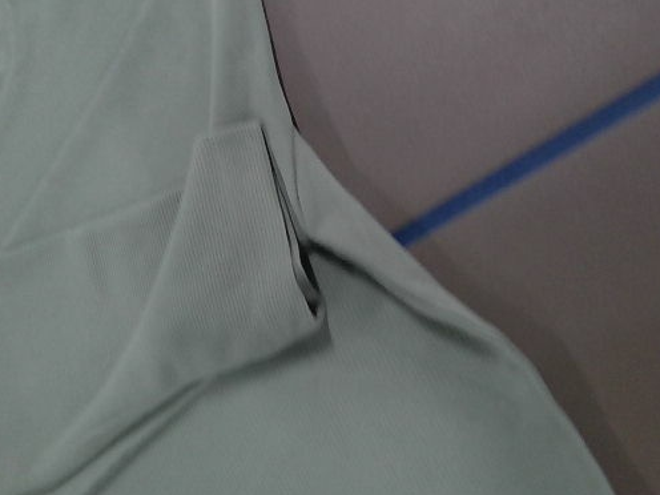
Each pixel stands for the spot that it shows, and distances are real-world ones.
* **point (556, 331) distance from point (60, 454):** 27.6 centimeters
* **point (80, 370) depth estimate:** 35.2 centimeters
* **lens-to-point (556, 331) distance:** 25.8 centimeters
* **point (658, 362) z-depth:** 24.3 centimeters
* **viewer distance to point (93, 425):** 34.1 centimeters
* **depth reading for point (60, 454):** 35.0 centimeters
